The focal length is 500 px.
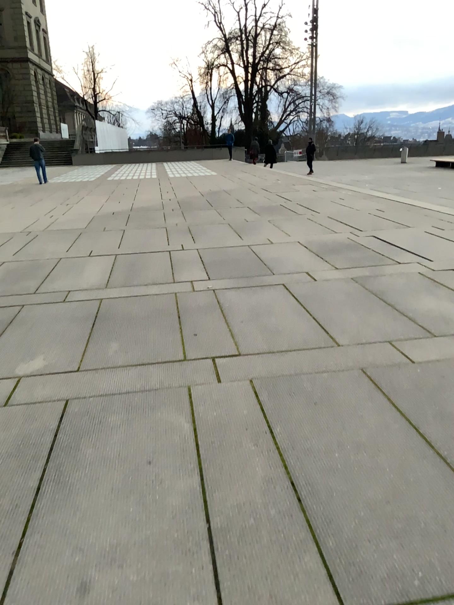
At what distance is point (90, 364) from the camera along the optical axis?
3.58 m

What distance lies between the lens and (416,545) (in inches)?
74.1

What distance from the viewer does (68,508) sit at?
7.09ft

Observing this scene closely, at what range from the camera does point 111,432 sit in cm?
271

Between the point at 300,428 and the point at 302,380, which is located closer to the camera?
the point at 300,428

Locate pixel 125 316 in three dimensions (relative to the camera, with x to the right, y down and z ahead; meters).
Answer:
(-0.90, 0.19, 4.48)

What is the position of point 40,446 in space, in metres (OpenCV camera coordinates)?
(-0.97, 0.79, 2.61)

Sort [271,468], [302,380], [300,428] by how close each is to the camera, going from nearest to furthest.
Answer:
[271,468]
[300,428]
[302,380]

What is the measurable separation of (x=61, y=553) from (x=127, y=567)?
0.93 feet

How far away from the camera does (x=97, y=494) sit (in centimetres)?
224

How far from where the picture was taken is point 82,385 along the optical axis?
10.8 ft

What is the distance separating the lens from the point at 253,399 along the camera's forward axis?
2996 millimetres

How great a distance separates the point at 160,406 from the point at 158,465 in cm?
57

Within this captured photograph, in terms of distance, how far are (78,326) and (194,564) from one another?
9.26 ft

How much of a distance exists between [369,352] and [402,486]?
4.85 ft

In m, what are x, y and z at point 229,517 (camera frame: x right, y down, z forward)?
(0.01, 0.91, 2.06)

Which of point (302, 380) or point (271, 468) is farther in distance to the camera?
point (302, 380)

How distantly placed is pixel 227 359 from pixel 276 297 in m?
1.44

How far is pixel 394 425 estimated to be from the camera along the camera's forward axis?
2.66 m

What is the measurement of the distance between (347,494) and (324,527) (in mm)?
234

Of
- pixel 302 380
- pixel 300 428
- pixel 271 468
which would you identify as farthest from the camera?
pixel 302 380

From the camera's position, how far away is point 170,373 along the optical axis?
11.1 feet
